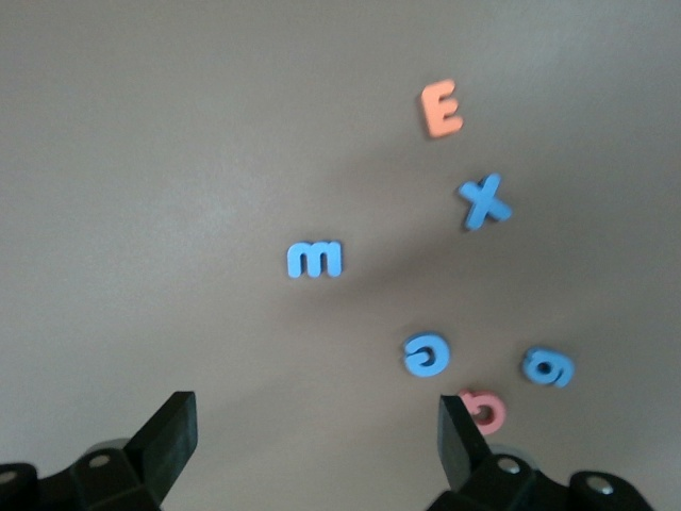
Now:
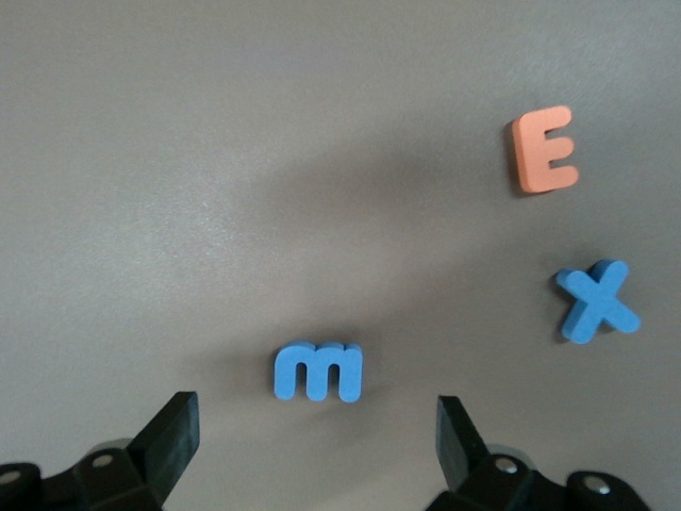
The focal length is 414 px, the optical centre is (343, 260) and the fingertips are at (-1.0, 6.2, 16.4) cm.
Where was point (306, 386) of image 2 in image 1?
[307, 269]
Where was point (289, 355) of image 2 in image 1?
[295, 249]
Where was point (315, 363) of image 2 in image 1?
[311, 253]
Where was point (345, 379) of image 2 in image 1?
[331, 263]
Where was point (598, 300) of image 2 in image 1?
[483, 200]
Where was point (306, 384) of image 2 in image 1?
[307, 268]
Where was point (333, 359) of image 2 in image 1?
[322, 249]
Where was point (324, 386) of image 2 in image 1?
[318, 267]
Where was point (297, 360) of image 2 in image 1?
[300, 252]
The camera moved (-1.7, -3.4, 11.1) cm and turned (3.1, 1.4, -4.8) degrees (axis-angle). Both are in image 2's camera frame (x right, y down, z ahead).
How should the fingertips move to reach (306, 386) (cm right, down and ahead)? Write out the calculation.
In image 1: (307, 269)
Lens distortion: small
Without the rotation = (307, 269) rotated by (-3.1, -1.4, 4.8) degrees = (295, 288)
Parallax in y = 288 − 386 = -98 px
Pixels from centre = 288 − 260 = 28 px
Depth = (focal length × move down − pixels from centre × move ahead) / parallax = (414 × (-3.4) − 28 × 11.1) / (-98) = (-1407.6 − 310.8) / (-98) = -1718.4 / (-98) = 17.5 cm
Right of the camera = (x − centre x) × depth / focal length = (306 − 343) × 17.5 / 414 = -1.6 cm
Down from the camera = (y − centre y) × depth / focal length = (386 − 260) × 17.5 / 414 = 5.3 cm
Offset = (right, down, depth) − fingertips = (-1.6, 5.3, 17.5) − (-1.0, 6.2, 16.4) = (-0.6, -0.9, 1.1) cm
Between the fingers? maybe
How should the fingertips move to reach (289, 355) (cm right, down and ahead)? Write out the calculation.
In image 1: (295, 249)
Lens distortion: small
Without the rotation = (295, 249) rotated by (-3.1, -1.4, 4.8) degrees = (285, 267)
Parallax in y = 267 − 355 = -88 px
Pixels from centre = 267 − 260 = 7 px
Depth = (focal length × move down − pixels from centre × move ahead) / parallax = (414 × (-3.4) − 7 × 11.1) / (-88) = (-1407.6 − 77.7) / (-88) = -1485.3 / (-88) = 16.9 cm
Right of the camera = (x − centre x) × depth / focal length = (289 − 343) × 16.9 / 414 = -2.2 cm
Down from the camera = (y − centre y) × depth / focal length = (355 − 260) × 16.9 / 414 = 3.9 cm
Offset = (right, down, depth) − fingertips = (-2.2, 3.9, 16.9) − (-1.0, 6.2, 16.4) = (-1.2, -2.3, 0.5) cm
Between the fingers? no
